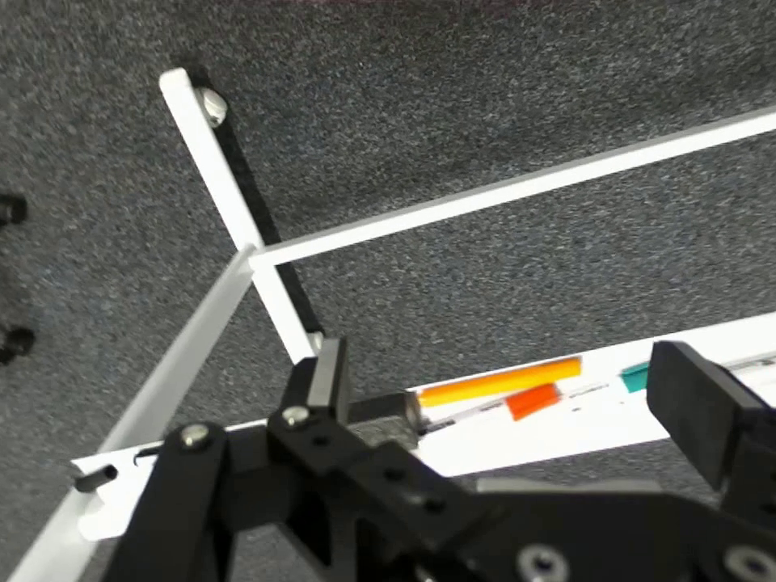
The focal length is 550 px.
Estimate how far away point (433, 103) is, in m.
1.126
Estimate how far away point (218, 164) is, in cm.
111.5
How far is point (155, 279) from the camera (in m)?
1.367
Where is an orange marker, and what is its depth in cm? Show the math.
Location: (529, 377)
Edges: (419, 400), (580, 366)
Size in the image = √((580 - 419)² + (400 - 366)²) = 165 px
True size ≈ 13.8 cm
Depth = focal length × true size / size in the image = 550 × 13.8 / 165 = 46.0 cm
